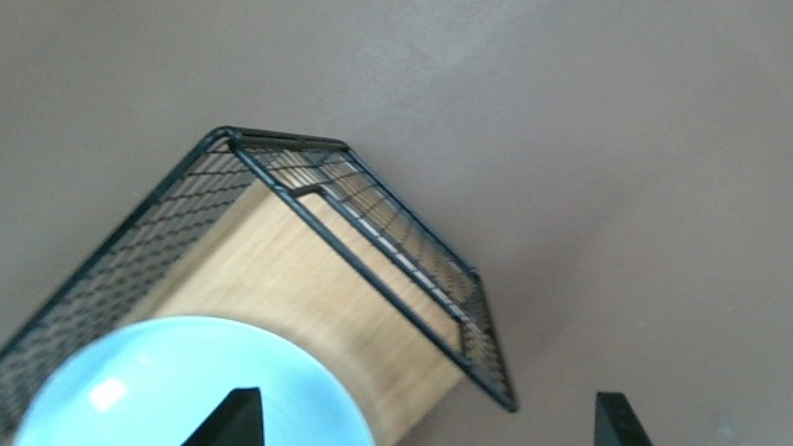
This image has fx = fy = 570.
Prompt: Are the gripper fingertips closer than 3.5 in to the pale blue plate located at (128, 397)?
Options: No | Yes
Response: No

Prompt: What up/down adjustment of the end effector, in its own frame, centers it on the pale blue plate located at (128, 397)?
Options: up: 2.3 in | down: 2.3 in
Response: down: 2.3 in

